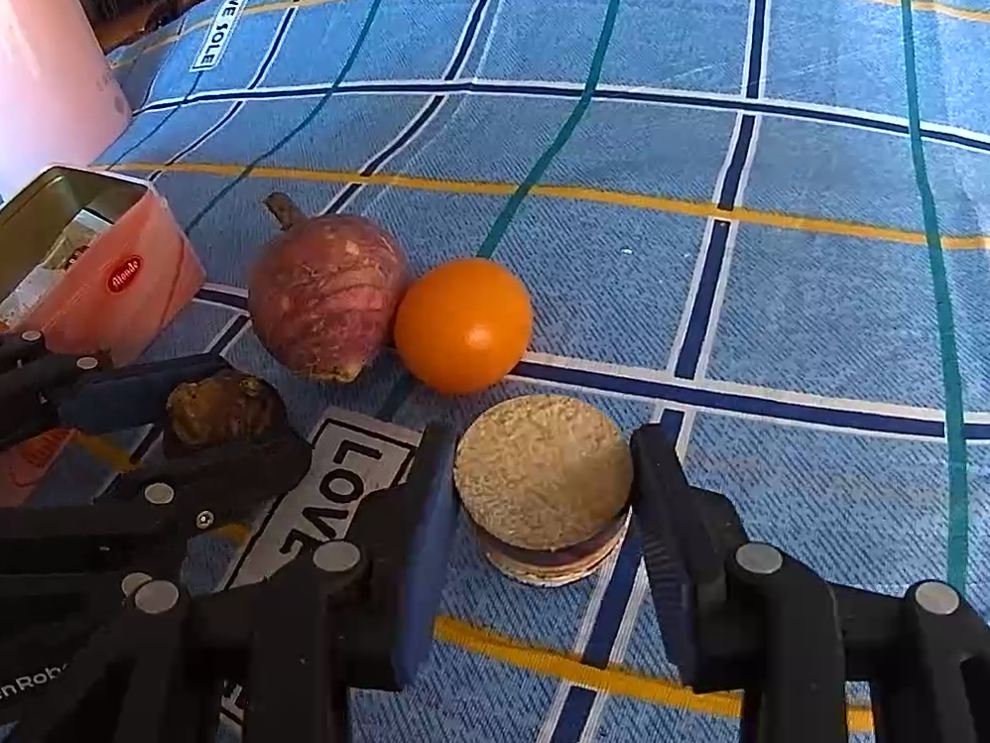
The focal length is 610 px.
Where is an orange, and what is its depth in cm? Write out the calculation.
Location: (464, 322)
Opposite edges: (404, 361), (525, 289)
Span in pixels = sqrt((525 - 404)**2 + (361 - 289)**2) = 141 px
Physical span ~ 3.8 cm
Depth = focal length * physical span / span in pixels = 610 * 3.8 / 141 = 16.4 cm
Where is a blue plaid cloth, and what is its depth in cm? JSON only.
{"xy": [839, 215], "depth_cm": 19.9}
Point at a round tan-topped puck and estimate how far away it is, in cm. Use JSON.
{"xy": [542, 466], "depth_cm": 10.8}
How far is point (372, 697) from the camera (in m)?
0.109
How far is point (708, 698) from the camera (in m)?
0.100
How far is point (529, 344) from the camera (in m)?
0.179
